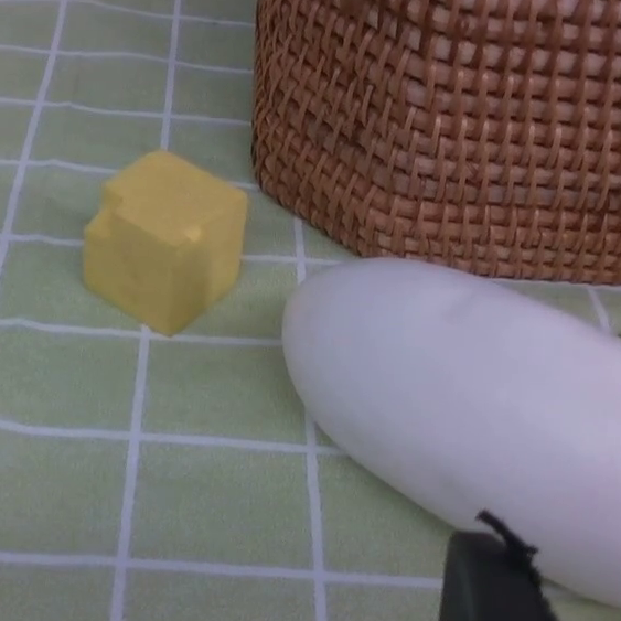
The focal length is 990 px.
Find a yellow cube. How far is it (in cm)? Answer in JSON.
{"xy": [162, 235], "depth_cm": 26.5}
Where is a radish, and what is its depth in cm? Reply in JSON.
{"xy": [491, 403], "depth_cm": 21.5}
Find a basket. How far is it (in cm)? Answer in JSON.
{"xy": [603, 114], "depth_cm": 27.5}
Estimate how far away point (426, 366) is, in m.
0.222
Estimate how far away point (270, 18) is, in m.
0.316
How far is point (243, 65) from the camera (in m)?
0.400
